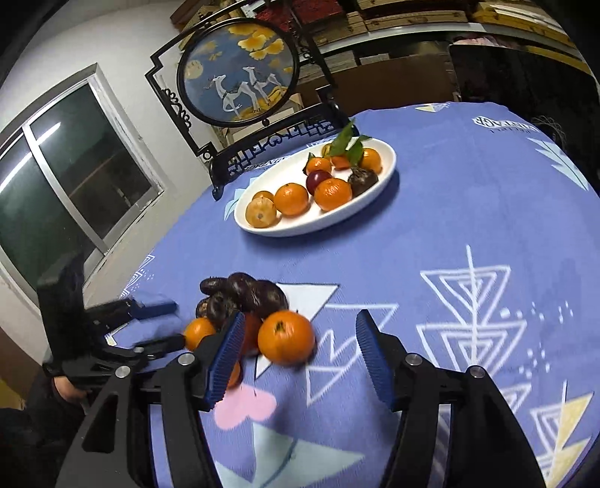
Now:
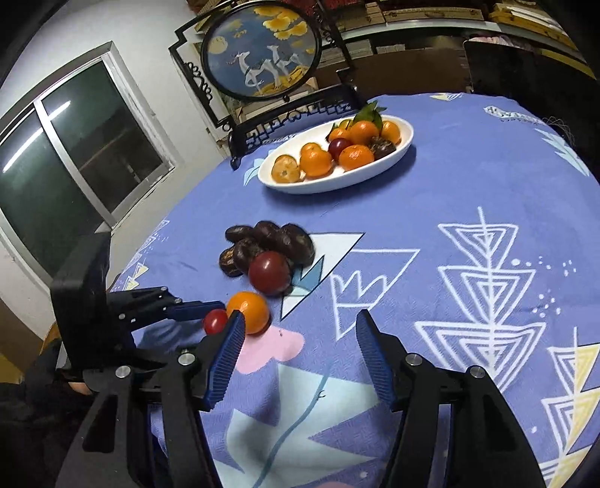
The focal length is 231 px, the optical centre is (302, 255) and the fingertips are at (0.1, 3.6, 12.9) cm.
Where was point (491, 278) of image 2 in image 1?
[476, 336]
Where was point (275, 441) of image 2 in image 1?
out of view
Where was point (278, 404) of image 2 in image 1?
[253, 461]
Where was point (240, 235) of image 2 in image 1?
[214, 289]
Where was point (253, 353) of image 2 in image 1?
[230, 409]
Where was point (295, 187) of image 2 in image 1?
[270, 232]
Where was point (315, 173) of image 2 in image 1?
[291, 213]
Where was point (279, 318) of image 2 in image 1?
[254, 378]
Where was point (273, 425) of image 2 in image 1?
[249, 480]
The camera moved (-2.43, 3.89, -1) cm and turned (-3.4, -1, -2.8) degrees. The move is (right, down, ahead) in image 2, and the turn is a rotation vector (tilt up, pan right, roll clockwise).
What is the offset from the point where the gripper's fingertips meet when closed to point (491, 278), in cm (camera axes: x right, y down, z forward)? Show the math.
Match in image 1: (476, 336)
Lens distortion: too large to triangulate
Estimated depth ≈ 13.5 cm
Right of the camera ≈ 14.9 cm
Down from the camera ≈ 1.8 cm
From the fingertips = (right, down, depth) - fingertips = (14.9, 1.8, 13.5) - (0.1, 3.6, 12.9) = (14.8, -1.8, 0.6) cm
Between the fingers? no
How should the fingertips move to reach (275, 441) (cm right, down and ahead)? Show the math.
Match in image 1: out of view, so can't triangulate
Estimated depth ≈ 11.0 cm
Right of the camera ≈ -1.7 cm
Down from the camera ≈ 11.6 cm
From the fingertips = (right, down, depth) - fingertips = (-1.7, 11.6, 11.0) - (0.1, 3.6, 12.9) = (-1.8, 8.0, -1.9) cm
Between the fingers? no
